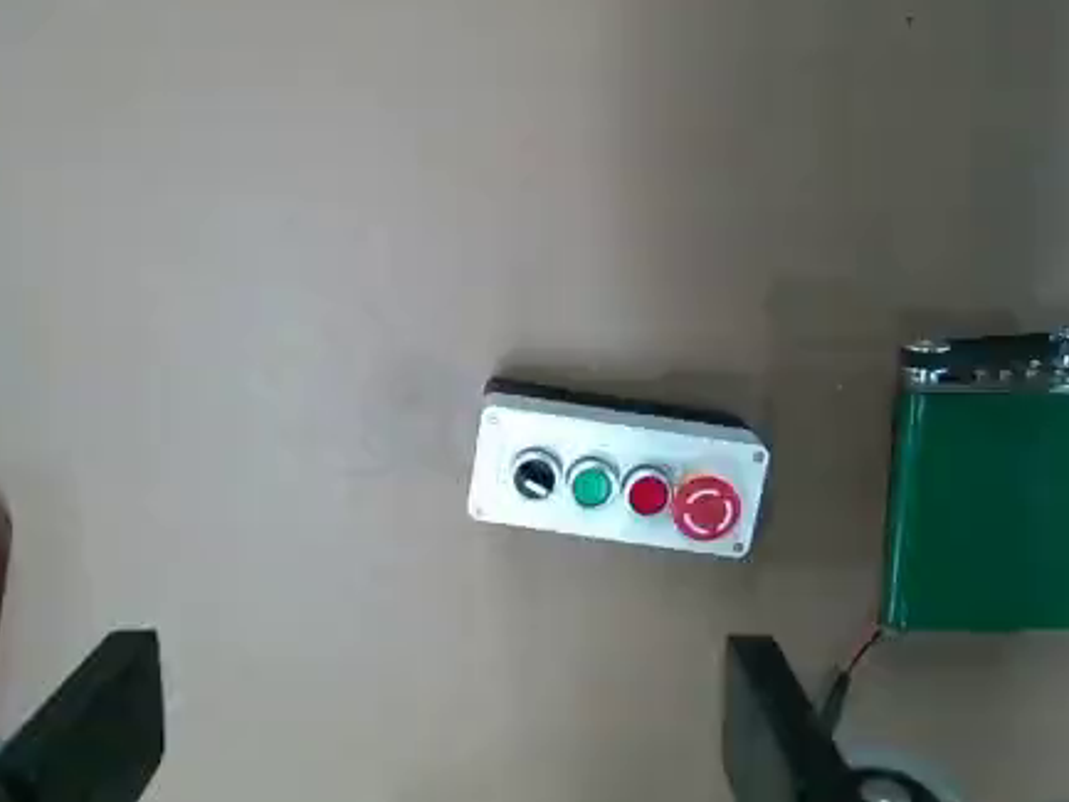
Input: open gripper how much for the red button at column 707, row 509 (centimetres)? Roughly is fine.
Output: 4 centimetres
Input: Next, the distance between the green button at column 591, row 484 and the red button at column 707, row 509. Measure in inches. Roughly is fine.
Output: 3 inches
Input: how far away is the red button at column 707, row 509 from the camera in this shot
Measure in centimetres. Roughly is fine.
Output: 54 centimetres
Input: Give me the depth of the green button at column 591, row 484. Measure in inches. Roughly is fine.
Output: 22 inches
